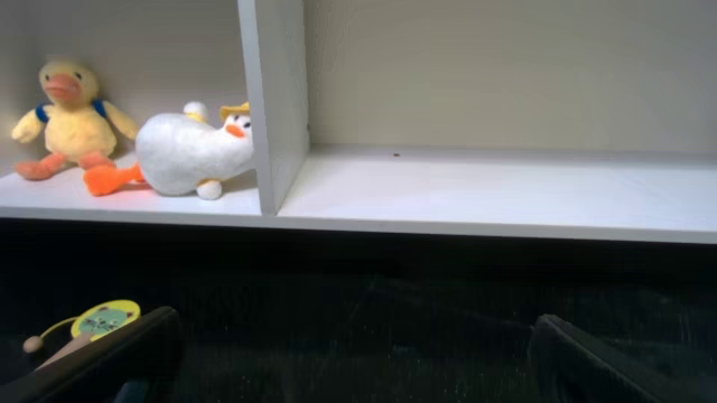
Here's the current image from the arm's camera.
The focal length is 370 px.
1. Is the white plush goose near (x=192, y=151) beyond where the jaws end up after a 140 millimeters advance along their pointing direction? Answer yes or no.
yes
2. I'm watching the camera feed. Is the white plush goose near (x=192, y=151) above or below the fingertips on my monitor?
above
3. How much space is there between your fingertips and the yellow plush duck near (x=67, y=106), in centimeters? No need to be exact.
44
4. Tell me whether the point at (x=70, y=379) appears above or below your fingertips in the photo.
below
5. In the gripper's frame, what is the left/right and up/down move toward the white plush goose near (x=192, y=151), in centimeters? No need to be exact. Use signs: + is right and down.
-16, 4
